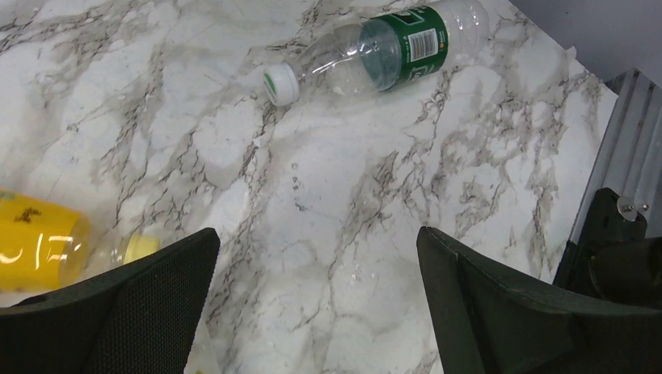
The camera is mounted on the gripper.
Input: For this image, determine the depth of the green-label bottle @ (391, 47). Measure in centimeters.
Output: 29.5cm.
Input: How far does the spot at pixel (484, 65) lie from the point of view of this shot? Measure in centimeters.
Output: I'd estimate 40.6cm.
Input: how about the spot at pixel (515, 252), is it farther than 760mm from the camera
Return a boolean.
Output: False
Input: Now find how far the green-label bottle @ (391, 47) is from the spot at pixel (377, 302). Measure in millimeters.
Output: About 214mm, straight-line.
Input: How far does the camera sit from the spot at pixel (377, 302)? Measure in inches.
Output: 11.3in, roughly.
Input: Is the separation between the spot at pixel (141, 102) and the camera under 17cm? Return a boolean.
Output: False
